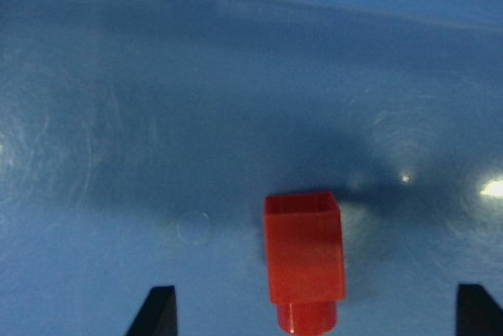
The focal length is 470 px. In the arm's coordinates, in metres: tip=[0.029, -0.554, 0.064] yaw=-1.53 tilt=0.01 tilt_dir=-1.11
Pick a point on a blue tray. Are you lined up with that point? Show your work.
Blue tray: at (171, 66)
Where the gripper would land: (312, 262)
Offset right in the image ≈ -0.061 m
Offset up in the image ≈ 0.079 m
Image right, in the arm's axes = (cos(yaw), sin(yaw)) = (cos(-1.53), sin(-1.53)) = (0.041, -0.999)
Image up, in the arm's axes = (-sin(yaw), cos(yaw)) = (0.999, 0.041)
Move = offset right × image right + offset up × image up = -0.061 × (0.041, -0.999) + 0.079 × (0.999, 0.041) = (0.076, 0.064) m
Goal = tip + move = (0.029, -0.554) + (0.076, 0.064) = (0.105, -0.490) m
Distance to move = √(0.076² + 0.064²) = 0.099 m
Lined up (within 0.02 m)? 0.099 ≥ 0.02, so no
